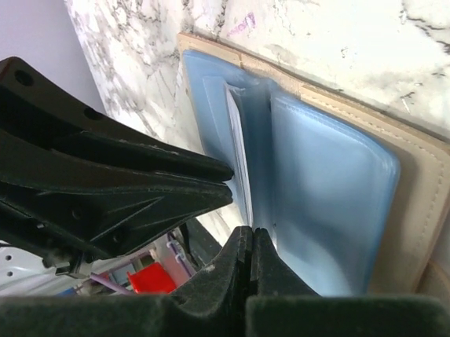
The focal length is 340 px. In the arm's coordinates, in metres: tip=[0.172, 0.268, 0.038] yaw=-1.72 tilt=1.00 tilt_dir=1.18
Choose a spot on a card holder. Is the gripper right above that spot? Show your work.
Card holder: pixel (323, 172)
Going straight down, the gripper lands at: (289, 216)
Error right in the image ≈ 0.019 m
Error up in the image ≈ 0.035 m
Image right, in the arm's axes = (cos(yaw), sin(yaw)) = (cos(-1.72), sin(-1.72)) = (-0.149, -0.989)
Image up, in the arm's axes = (-sin(yaw), cos(yaw)) = (0.989, -0.149)
Move = error right · image right + error up · image up = 0.019 · (-0.149, -0.989) + 0.035 · (0.989, -0.149) = (0.032, -0.024) m
Goal = tip + move = (0.172, 0.268) + (0.032, -0.024) = (0.204, 0.244) m
Length of the move = √(0.032² + (-0.024)²) = 0.040 m
Lined up (within 0.02 m)? 0.040 ≥ 0.02, so no
